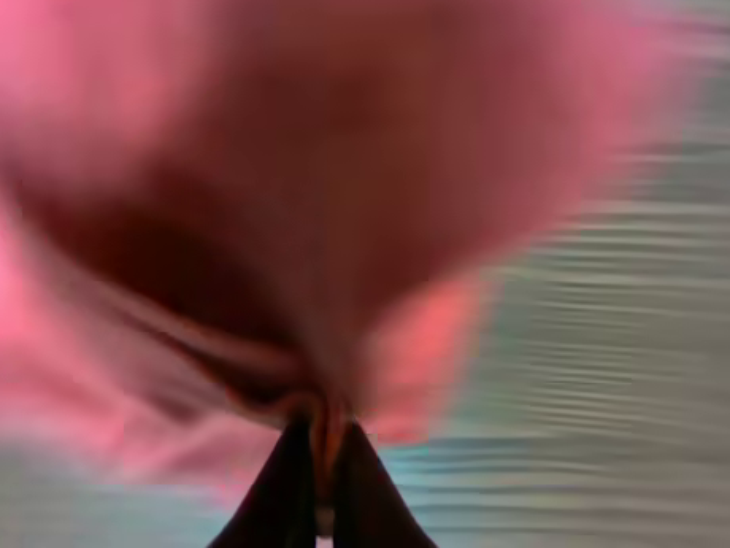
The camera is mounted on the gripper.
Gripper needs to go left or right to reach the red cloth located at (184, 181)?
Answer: left
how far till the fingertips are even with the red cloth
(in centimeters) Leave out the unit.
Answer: 7
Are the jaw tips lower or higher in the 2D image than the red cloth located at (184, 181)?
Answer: lower
